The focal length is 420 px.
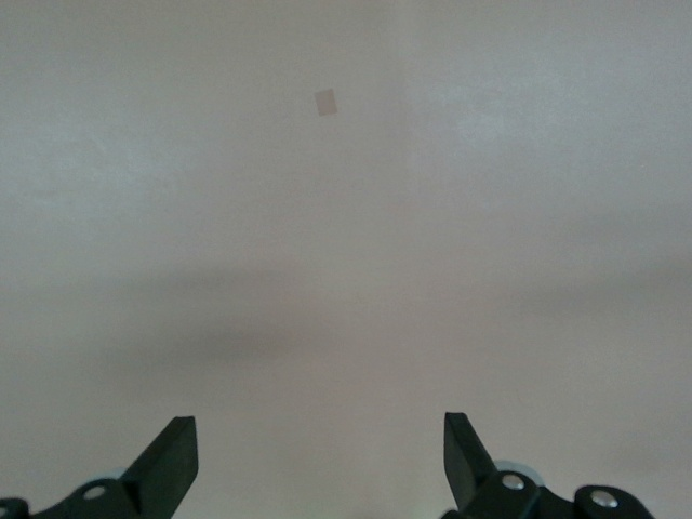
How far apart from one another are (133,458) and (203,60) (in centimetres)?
56.9

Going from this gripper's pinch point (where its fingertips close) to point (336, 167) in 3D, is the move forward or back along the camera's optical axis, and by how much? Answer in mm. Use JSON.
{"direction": "forward", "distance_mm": 371}

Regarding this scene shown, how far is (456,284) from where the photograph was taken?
56.7 cm

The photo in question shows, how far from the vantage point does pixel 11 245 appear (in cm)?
55.3

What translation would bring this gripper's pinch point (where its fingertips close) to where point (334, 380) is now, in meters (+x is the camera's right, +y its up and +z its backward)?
(-0.011, -0.102, -0.430)

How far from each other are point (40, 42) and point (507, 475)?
658 mm

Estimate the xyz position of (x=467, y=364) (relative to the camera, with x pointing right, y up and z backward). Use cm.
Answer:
(16.7, -14.2, -59.1)

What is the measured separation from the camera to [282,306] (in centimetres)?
57.2

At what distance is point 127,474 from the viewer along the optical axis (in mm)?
115

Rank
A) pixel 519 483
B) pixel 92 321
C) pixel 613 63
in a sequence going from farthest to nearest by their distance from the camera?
pixel 92 321
pixel 613 63
pixel 519 483

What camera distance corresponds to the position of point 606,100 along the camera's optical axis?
1.706ft

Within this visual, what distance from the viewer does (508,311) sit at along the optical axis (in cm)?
57.6

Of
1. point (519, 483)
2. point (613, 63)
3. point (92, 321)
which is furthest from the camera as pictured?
point (92, 321)

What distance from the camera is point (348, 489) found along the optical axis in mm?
631

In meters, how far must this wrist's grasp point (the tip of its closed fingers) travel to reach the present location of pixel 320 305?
0.409

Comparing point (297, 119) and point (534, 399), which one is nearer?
point (297, 119)

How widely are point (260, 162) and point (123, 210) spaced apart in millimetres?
191

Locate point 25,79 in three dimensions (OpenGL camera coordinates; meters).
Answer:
(-0.398, 0.227, -0.512)

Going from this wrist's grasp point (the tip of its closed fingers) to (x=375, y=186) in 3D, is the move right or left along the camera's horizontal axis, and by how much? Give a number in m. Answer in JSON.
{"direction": "right", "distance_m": 0.044}

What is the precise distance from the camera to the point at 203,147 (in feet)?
1.737

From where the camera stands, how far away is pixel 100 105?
1.701ft

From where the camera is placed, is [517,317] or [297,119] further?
[517,317]

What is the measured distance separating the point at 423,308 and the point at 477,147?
8.75 inches

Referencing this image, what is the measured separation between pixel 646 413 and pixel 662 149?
1.228 ft

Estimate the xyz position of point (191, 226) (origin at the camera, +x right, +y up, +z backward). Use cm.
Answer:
(-20.7, 5.0, -54.9)

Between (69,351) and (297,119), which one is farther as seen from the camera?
(69,351)

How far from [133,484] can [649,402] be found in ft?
2.334
